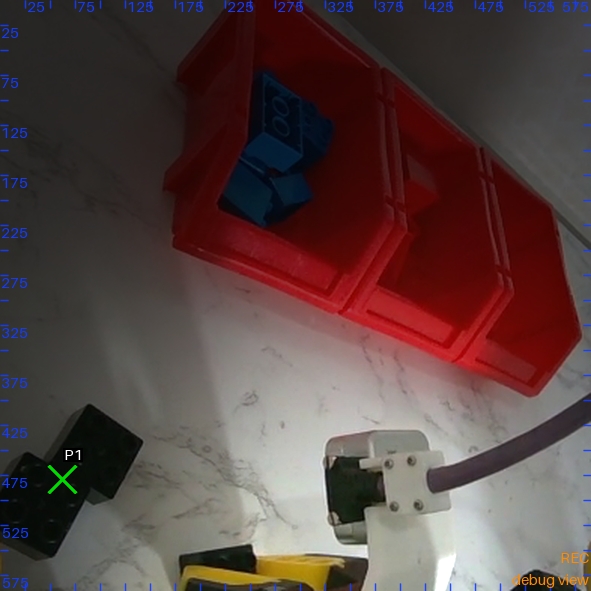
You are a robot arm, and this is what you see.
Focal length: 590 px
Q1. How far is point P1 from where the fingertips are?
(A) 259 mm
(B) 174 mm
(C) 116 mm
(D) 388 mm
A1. B

